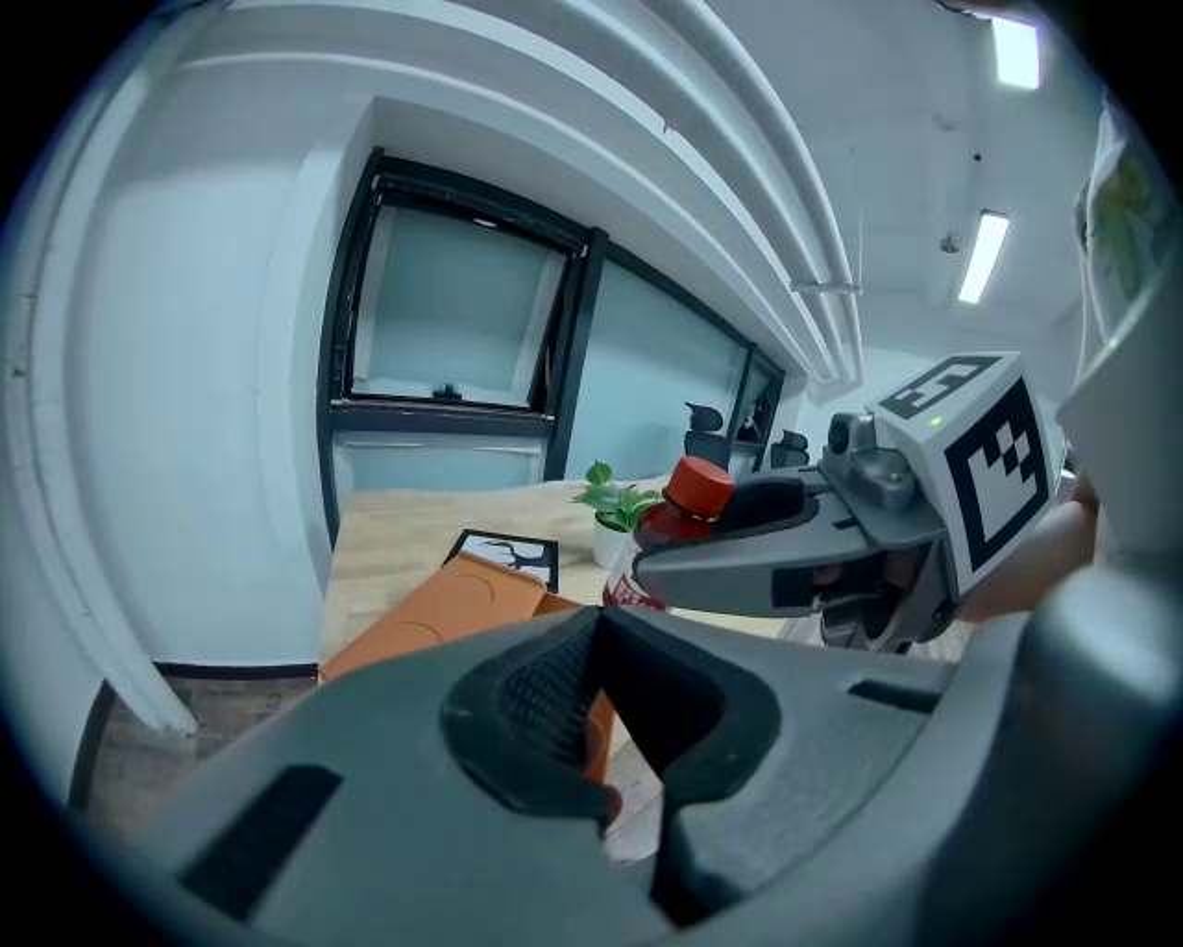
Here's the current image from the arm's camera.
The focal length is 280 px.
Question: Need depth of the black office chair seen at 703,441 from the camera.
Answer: It's roughly 155.3 centimetres from the lens.

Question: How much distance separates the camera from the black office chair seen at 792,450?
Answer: 240.3 centimetres or so.

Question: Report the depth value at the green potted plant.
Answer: I'd say 49.5 centimetres.

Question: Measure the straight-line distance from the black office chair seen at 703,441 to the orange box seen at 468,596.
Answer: Just about 150.5 centimetres.

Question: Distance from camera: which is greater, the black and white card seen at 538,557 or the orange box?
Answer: The more distant is the black and white card.

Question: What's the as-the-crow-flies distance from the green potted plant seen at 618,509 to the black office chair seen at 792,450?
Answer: ~270.0 centimetres

